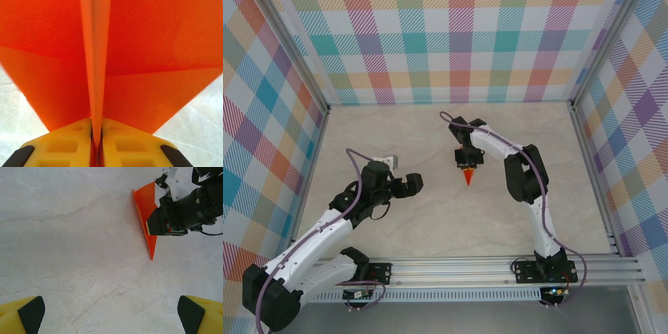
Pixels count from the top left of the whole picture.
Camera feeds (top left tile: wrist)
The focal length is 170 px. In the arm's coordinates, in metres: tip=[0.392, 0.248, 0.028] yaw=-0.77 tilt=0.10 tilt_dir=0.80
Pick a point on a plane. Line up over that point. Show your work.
Plane: at (43, 20)
Where the gripper would land: (96, 114)
Error right in the picture ~ -0.025 m
Error up in the picture ~ 0.055 m
Picture right, in the arm's axes = (cos(yaw), sin(yaw)) = (cos(-0.77), sin(-0.77)) = (0.718, -0.696)
Picture up, in the arm's axes = (-sin(yaw), cos(yaw)) = (0.696, 0.718)
Move = error right * picture right + error up * picture up = -0.025 * (0.718, -0.696) + 0.055 * (0.696, 0.718) = (0.020, 0.057) m
Target = tip + move = (0.392, 0.248) + (0.020, 0.057) = (0.412, 0.305) m
Distance to move = sqrt(0.020**2 + 0.057**2) = 0.060 m
Lined up before moving (within 0.02 m)? 0.060 >= 0.02, so no
